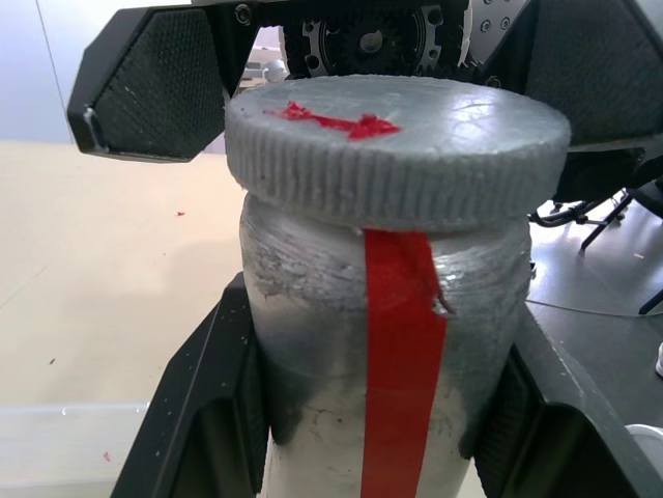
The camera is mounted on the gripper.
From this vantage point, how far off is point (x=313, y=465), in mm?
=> about 70mm
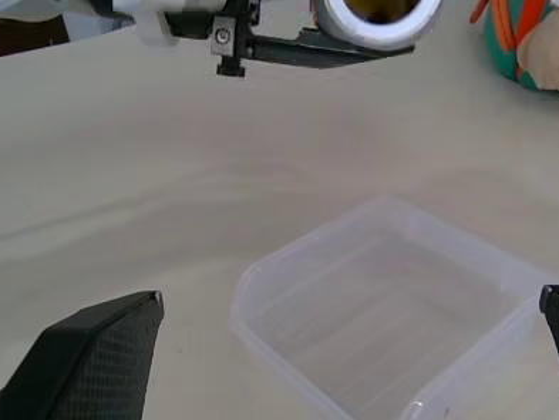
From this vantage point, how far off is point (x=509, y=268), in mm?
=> about 278mm
